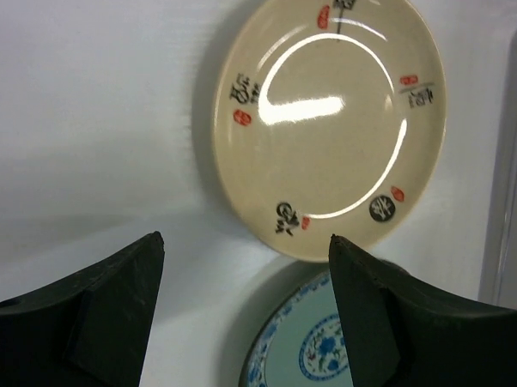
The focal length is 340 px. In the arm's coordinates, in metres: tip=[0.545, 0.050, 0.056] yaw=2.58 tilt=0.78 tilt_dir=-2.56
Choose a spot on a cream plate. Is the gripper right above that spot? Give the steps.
Cream plate: pixel (329, 123)
Spot straight below the gripper: (225, 224)
Error right in the picture ≈ 0.063 m
Error up in the picture ≈ 0.054 m
Picture right, in the arm's axes = (cos(yaw), sin(yaw)) = (cos(2.58), sin(2.58)) = (-0.846, 0.533)
Picture up, in the arm's axes = (-sin(yaw), cos(yaw)) = (-0.533, -0.846)
Move = error right · picture right + error up · picture up = 0.063 · (-0.846, 0.533) + 0.054 · (-0.533, -0.846) = (-0.082, -0.012) m
Target = tip + move = (0.545, 0.050) + (-0.082, -0.012) = (0.463, 0.038) m
Distance to move = √((-0.082)² + (-0.012)²) = 0.083 m
Lined up (within 0.02 m)? 0.083 ≥ 0.02, so no
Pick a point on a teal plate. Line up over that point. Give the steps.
Teal plate: pixel (308, 351)
Spot straight below the gripper: (225, 224)
Error right in the picture ≈ 0.058 m
Error up in the picture ≈ -0.096 m
Picture right, in the arm's axes = (cos(yaw), sin(yaw)) = (cos(2.58), sin(2.58)) = (-0.846, 0.533)
Picture up, in the arm's axes = (-sin(yaw), cos(yaw)) = (-0.533, -0.846)
Move = error right · picture right + error up · picture up = 0.058 · (-0.846, 0.533) + (-0.096) · (-0.533, -0.846) = (0.002, 0.112) m
Target = tip + move = (0.545, 0.050) + (0.002, 0.112) = (0.547, 0.162) m
Distance to move = √(0.002² + 0.112²) = 0.112 m
Already lined up (within 0.02 m)? 0.112 ≥ 0.02, so no
